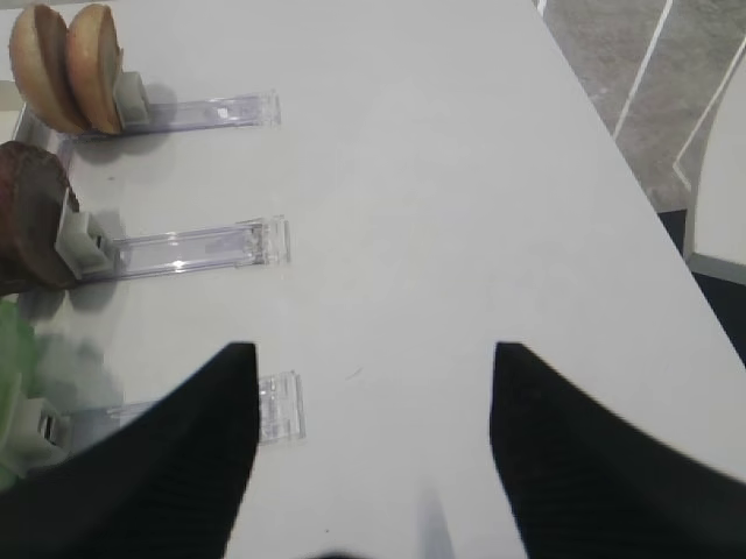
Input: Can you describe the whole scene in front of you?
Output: A white tabletop fills most of the view, with clear plastic strips and small white blocks along its left side. Next to them are tan bun-like pieces, a round dark brown item and something green at the left edge. Two dark, blurry gripper fingers show at the bottom, and a grey floor and another white surface are visible at the upper right.
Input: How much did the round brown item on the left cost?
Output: I can't tell its price from the photo.
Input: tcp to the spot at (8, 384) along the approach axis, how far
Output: I'd say 11.7 centimeters.
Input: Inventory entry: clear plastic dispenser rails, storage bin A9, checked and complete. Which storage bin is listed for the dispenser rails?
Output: Bin A9
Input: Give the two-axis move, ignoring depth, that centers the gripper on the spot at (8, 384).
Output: Roughly 16.5 centimeters to the left and 7.9 centimeters down.
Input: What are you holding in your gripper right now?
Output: Nothing that I can see.
